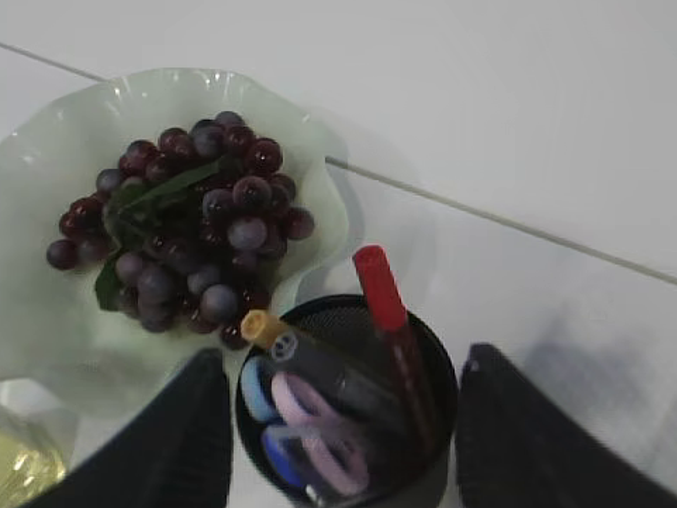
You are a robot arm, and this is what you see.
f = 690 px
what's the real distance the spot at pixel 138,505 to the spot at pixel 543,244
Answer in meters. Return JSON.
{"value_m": 0.353}
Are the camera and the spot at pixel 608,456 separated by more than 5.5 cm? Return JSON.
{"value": true}
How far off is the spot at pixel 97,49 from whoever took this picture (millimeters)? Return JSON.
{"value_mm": 534}
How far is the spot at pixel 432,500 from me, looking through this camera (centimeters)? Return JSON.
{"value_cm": 30.3}
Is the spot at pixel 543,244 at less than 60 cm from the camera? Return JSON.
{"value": true}
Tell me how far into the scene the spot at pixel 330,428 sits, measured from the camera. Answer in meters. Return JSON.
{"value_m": 0.245}
